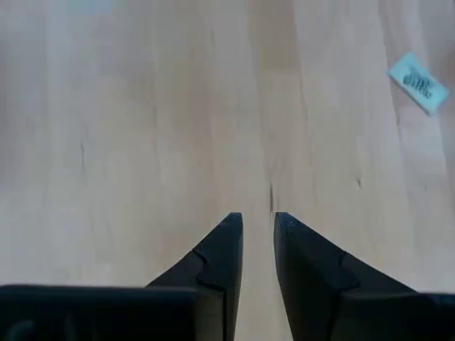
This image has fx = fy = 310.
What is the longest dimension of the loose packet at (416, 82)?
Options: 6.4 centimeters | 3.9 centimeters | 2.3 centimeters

6.4 centimeters

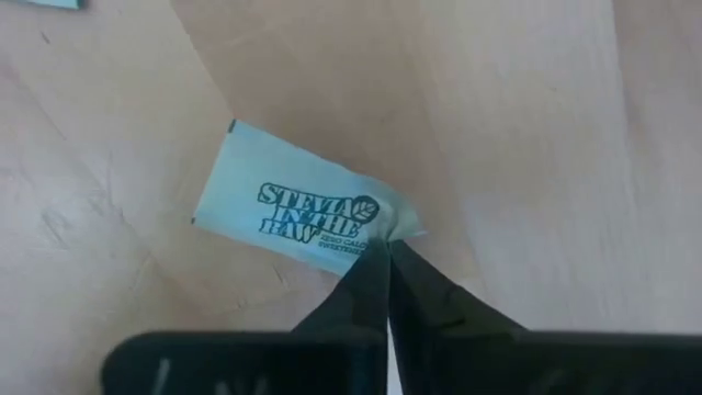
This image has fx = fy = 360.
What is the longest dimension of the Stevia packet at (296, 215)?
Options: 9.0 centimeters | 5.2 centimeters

5.2 centimeters

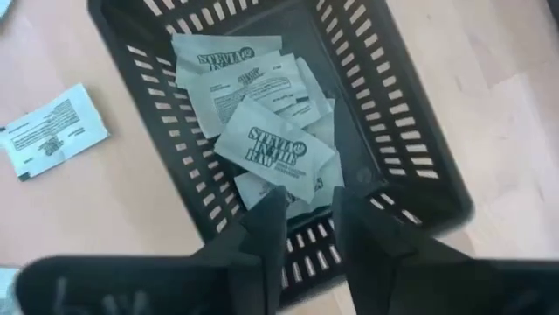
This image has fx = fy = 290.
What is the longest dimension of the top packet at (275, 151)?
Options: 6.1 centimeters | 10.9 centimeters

6.1 centimeters

